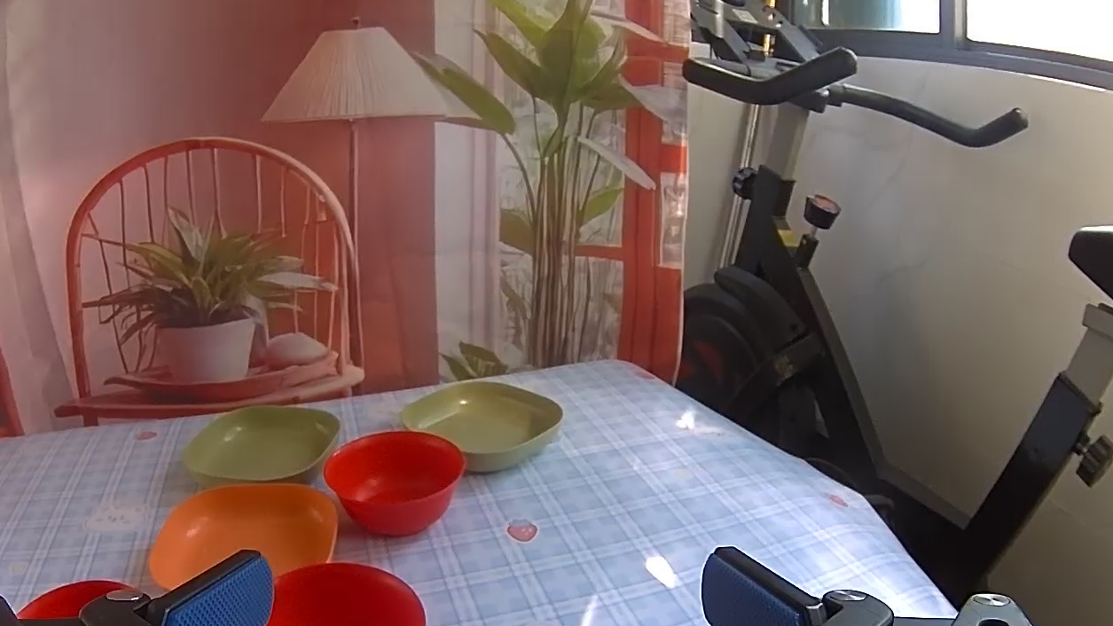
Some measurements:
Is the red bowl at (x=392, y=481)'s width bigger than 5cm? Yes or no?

Yes

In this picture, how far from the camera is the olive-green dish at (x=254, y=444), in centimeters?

About 65.9cm

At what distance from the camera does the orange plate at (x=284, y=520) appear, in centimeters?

About 53.6cm

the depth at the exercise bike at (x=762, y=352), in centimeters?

About 98.9cm

